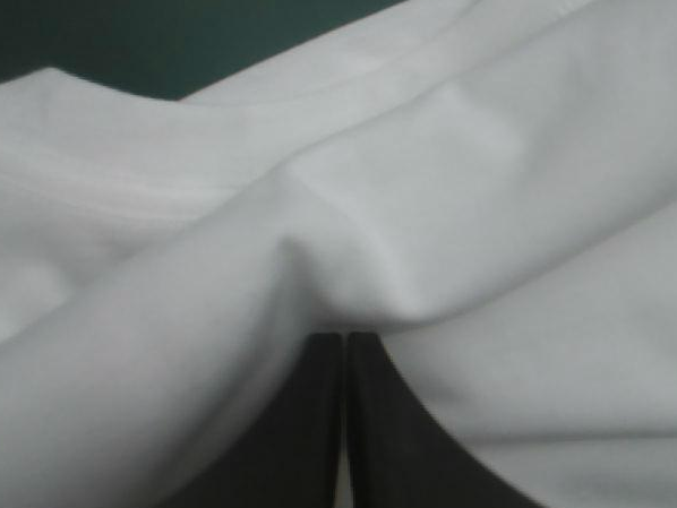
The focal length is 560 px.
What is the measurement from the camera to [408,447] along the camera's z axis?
0.251ft

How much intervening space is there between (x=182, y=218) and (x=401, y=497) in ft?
0.287

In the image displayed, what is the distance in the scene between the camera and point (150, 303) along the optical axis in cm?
11.2

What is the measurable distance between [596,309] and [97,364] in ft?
0.382

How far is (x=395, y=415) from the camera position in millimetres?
85

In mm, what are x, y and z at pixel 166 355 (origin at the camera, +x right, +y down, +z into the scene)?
(-33, 20, 110)

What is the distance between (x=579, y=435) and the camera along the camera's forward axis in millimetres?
142

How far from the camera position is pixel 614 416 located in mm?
143

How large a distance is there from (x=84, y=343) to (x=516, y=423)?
0.328ft

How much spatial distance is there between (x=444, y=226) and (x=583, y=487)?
0.079 m

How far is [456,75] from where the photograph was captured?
5.41 inches

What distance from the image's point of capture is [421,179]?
0.125 m

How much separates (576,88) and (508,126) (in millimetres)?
20

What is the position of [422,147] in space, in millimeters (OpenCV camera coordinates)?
(19, -25, 128)

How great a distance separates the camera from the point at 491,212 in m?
0.124

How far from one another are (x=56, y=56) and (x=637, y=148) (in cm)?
14.0

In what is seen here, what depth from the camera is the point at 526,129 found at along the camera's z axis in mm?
128

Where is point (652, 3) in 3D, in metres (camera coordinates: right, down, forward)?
(0.080, -0.064, 0.140)
